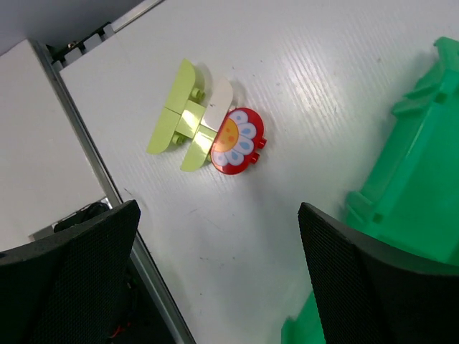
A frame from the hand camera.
Straight-line range from the fingertips to the flower: 11.6 centimeters.
